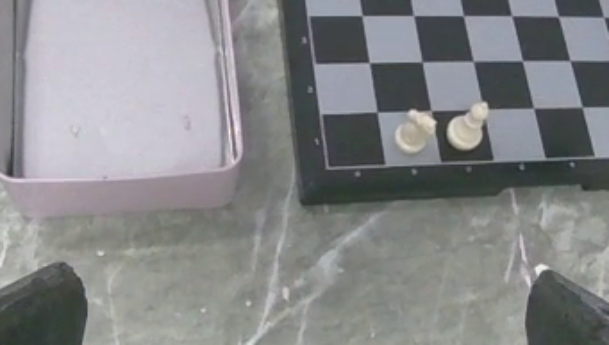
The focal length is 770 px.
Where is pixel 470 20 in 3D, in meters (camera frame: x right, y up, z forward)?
(0.101, 0.092, 0.465)

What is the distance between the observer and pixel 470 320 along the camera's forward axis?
0.409 meters

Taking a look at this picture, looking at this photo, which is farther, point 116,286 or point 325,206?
point 325,206

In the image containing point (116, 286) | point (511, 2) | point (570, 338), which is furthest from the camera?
point (511, 2)

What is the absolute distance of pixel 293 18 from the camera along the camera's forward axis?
1.469ft

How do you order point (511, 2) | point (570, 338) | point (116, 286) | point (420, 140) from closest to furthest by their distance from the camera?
point (570, 338)
point (116, 286)
point (420, 140)
point (511, 2)

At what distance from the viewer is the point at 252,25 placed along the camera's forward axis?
0.460m

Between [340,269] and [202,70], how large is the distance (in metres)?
0.137

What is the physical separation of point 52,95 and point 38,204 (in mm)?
73

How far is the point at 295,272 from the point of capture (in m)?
0.406

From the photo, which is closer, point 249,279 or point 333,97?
point 249,279

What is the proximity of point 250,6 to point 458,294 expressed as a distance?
207 mm

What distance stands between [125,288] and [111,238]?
0.027m

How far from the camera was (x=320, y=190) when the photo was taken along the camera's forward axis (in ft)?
1.345

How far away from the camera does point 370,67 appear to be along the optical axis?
1.451 ft

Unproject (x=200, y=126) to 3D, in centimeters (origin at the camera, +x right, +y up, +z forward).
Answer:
(-5.6, 2.5, 42.8)

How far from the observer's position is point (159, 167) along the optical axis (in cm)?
41.6

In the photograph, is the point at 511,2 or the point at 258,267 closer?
the point at 258,267

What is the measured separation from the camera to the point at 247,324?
0.391m

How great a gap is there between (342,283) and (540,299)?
0.274m

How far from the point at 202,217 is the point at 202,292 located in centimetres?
4.0

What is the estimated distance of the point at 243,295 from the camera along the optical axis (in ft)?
1.303

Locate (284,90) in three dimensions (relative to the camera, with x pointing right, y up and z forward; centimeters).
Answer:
(-1.1, 4.7, 44.7)
